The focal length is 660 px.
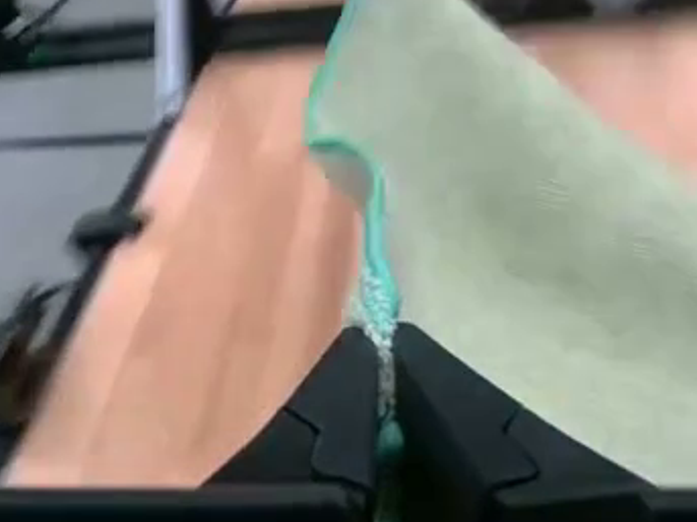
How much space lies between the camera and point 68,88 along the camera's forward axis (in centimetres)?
231.8

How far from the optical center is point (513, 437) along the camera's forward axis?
0.227 ft

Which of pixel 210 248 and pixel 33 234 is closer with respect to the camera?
pixel 210 248

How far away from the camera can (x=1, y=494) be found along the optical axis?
0.035 m

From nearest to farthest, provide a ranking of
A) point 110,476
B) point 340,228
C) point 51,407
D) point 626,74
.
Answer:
point 110,476
point 51,407
point 340,228
point 626,74

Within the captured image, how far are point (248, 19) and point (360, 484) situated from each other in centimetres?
70.6

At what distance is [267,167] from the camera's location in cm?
53.6

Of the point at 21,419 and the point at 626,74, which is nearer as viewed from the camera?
the point at 21,419

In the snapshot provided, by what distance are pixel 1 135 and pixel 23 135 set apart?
9.0 centimetres

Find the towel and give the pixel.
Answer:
(594, 277)

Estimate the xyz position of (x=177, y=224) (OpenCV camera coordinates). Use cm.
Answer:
(-13.2, -2.8, 50.1)

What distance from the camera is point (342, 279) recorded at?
440 mm

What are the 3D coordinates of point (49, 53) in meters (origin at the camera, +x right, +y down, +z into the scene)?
(-0.334, -0.231, 0.708)

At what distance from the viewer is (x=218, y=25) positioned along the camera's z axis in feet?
2.202

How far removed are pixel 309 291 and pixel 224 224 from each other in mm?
101

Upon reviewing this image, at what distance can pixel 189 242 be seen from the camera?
48.4cm

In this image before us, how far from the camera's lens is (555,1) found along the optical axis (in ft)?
2.076

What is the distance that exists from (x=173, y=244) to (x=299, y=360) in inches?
5.94
